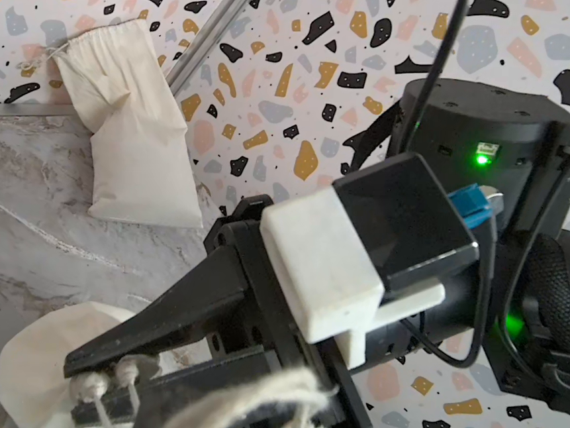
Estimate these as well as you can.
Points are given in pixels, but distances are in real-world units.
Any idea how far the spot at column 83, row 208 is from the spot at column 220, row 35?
422 mm
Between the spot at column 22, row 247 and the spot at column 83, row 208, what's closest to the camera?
The spot at column 22, row 247
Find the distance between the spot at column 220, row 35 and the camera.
794 mm
